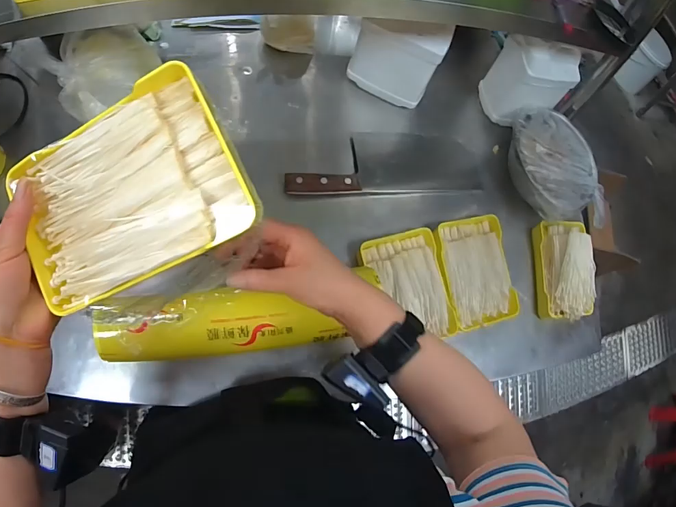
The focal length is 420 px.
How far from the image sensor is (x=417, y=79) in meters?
0.638

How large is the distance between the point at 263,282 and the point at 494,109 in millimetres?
568

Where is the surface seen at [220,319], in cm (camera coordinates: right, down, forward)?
(-13.7, 8.1, 48.4)

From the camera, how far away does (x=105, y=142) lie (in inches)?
9.31

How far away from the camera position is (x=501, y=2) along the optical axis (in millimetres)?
488

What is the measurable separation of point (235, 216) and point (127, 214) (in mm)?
71

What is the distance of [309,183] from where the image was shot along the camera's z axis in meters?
0.659

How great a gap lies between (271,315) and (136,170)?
11.43 inches

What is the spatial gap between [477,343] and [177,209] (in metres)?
0.550

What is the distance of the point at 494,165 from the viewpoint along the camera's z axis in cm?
73.5

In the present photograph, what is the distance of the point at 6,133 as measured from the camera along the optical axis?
0.596 m

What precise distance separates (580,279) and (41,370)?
2.409 ft

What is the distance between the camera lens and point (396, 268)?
0.606 m

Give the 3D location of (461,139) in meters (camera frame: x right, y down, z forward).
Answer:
(0.237, -0.199, 0.737)

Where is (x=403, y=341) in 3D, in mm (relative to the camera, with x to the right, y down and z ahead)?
(62, 80, 378)

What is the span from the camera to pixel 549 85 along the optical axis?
62.3 centimetres

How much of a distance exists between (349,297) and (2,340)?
28.8 cm

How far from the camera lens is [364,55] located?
63.5 centimetres
